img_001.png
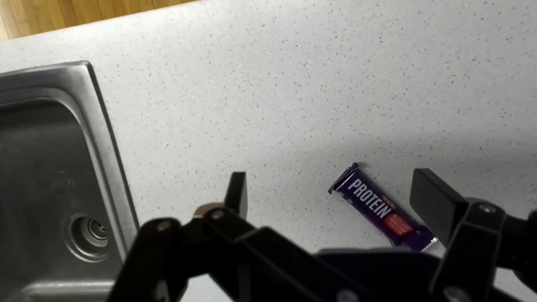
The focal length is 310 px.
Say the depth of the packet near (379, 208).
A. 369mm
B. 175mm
A
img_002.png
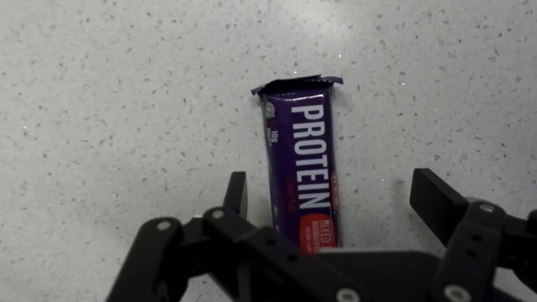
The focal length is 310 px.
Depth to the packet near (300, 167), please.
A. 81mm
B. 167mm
B
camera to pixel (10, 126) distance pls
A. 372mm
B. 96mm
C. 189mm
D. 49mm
C
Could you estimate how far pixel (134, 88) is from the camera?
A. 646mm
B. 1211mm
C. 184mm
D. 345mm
C
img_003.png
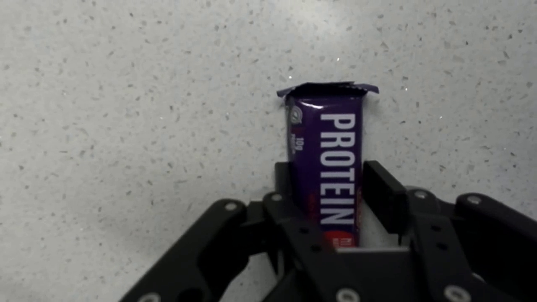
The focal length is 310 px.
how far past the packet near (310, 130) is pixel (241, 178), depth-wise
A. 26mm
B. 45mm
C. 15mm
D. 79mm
A
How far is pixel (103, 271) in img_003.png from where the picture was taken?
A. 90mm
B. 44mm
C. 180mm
C
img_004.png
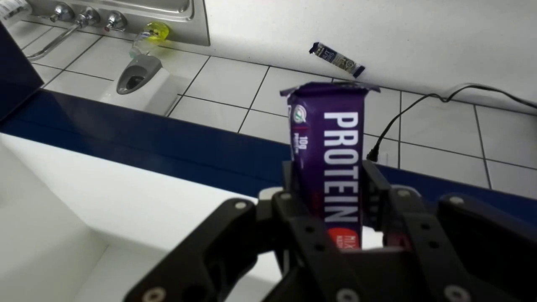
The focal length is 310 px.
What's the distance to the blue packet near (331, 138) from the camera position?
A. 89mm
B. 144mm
B
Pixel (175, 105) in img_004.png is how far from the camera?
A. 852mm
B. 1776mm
A
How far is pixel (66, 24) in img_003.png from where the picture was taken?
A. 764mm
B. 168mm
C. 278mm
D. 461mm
B
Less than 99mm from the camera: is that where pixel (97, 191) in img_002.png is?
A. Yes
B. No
B
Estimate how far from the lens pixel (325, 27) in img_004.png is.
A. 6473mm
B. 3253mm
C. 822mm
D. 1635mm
C
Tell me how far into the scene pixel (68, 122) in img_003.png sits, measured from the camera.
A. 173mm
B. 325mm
A
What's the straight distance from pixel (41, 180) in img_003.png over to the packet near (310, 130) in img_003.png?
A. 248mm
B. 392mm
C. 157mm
C
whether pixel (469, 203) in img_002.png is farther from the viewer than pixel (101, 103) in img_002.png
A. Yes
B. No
B
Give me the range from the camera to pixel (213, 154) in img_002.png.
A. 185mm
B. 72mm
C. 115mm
A
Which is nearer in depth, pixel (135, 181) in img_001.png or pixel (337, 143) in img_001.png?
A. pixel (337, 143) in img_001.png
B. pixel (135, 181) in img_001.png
A
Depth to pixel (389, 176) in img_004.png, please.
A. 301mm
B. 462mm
A
